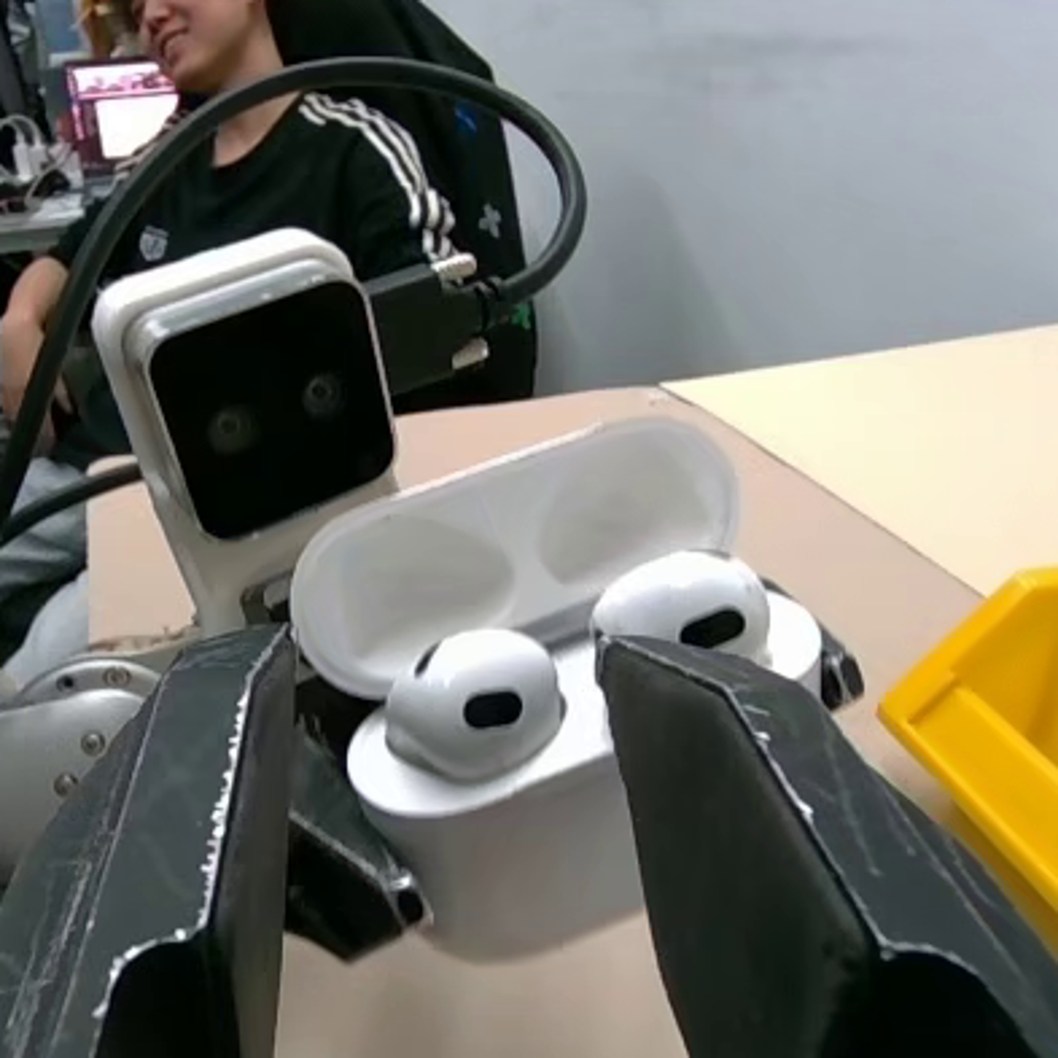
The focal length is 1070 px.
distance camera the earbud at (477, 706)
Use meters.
0.142 meters
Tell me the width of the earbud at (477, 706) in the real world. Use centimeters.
2.4 centimeters
